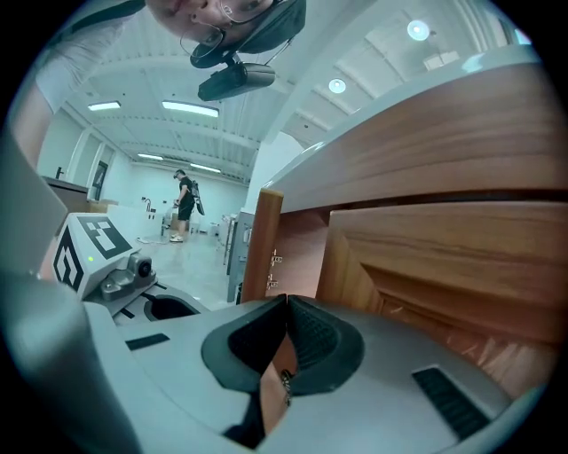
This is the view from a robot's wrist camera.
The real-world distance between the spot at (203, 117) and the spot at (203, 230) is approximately 14.4 ft.
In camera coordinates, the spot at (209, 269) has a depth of 5.8 ft.
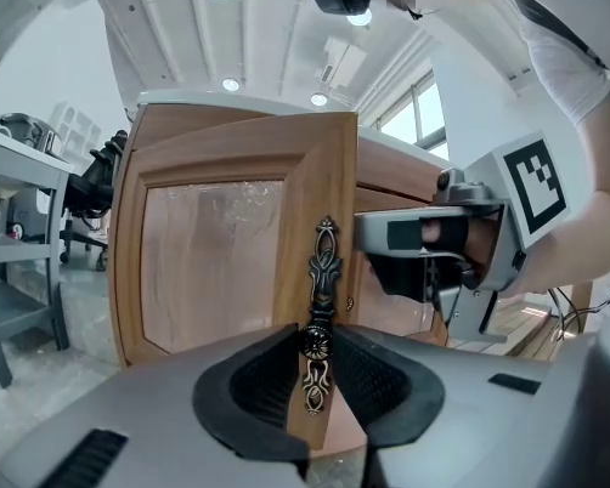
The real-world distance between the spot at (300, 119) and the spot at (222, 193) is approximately 0.3 ft.
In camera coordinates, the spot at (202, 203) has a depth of 0.5 ft.
